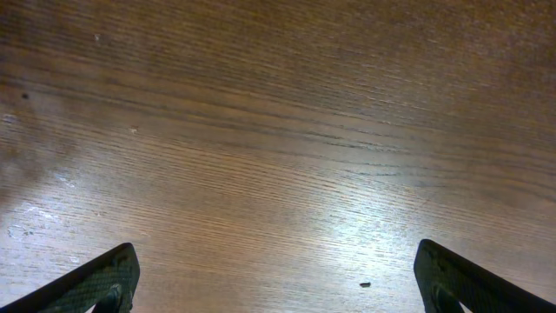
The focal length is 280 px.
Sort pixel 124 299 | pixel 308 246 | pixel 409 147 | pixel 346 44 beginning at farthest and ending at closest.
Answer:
pixel 308 246 > pixel 409 147 > pixel 346 44 > pixel 124 299

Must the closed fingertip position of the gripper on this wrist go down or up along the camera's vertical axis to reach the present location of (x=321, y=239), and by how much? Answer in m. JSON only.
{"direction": "down", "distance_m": 0.023}

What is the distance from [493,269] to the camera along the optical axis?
22.1cm

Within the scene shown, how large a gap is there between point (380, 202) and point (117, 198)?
165 millimetres

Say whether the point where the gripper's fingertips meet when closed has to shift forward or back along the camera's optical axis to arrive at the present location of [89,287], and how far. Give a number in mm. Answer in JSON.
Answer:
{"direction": "back", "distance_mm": 24}

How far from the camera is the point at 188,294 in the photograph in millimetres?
214

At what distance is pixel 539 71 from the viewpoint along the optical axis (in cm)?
15.0

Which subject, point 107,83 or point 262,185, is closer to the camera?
point 107,83

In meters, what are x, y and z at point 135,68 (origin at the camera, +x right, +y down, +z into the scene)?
(-0.070, -0.044, 0.138)

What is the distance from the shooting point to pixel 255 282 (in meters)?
0.211

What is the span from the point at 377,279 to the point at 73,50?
9.55 inches

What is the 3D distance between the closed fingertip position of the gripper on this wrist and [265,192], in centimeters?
8.1

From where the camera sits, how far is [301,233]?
192mm

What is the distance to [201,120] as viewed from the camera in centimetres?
15.2

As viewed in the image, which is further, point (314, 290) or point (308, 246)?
point (314, 290)

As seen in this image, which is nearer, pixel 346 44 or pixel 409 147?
pixel 346 44

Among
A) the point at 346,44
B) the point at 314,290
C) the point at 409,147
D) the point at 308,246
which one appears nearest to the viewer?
the point at 346,44

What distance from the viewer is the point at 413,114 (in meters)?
0.157

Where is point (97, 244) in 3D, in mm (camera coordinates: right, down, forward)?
(-120, 58, 186)

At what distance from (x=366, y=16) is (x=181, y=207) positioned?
0.148 m

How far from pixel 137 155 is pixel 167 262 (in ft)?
0.275

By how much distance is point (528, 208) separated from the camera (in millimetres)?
194

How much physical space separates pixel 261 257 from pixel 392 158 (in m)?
0.111

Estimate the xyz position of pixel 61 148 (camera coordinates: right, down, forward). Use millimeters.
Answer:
(-120, -5, 154)

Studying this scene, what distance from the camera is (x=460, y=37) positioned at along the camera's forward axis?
140 mm

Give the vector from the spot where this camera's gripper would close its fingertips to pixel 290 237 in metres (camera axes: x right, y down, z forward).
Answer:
(0.009, 0.022, 0.098)

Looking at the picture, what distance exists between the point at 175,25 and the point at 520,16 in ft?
0.548
